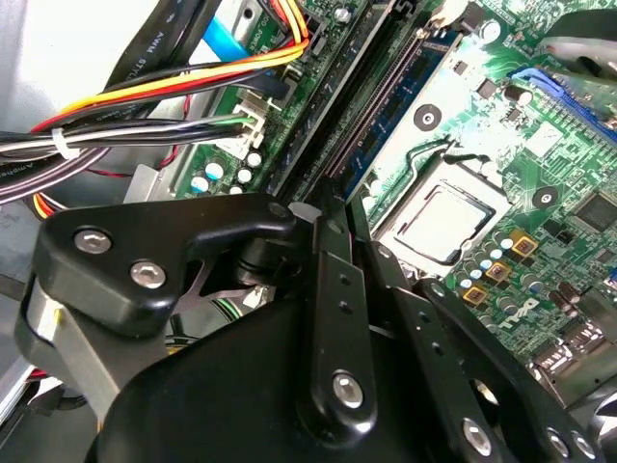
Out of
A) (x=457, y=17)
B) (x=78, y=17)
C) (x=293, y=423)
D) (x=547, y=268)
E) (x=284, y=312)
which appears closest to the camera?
(x=293, y=423)

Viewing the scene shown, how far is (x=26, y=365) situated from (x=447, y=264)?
182 mm

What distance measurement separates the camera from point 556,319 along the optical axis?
0.742 ft

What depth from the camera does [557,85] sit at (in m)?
0.144

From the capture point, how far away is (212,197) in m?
0.107

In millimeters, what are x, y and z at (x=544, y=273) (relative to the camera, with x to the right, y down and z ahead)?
(131, 25, 209)

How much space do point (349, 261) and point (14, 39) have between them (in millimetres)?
174

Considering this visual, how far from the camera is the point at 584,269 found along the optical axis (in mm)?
208

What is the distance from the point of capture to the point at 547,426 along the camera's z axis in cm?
8.1

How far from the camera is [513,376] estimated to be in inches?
3.73

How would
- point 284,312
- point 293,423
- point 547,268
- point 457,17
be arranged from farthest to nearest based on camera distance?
point 547,268 > point 457,17 > point 284,312 > point 293,423

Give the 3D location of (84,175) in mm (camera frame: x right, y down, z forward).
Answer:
(-111, -27, 189)

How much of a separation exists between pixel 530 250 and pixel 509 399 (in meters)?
0.124

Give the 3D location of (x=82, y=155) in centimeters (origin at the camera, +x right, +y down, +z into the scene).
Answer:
(-7.2, -2.3, 12.2)

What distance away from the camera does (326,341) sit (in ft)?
0.241

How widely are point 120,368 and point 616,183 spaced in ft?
0.721

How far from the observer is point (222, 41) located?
11.5 centimetres

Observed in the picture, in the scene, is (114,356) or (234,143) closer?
(114,356)

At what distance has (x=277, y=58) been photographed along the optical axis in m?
0.118

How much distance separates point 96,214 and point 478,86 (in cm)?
15.0

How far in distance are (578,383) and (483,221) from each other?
123 mm

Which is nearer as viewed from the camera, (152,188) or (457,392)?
(457,392)

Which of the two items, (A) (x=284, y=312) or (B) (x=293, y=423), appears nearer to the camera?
(B) (x=293, y=423)
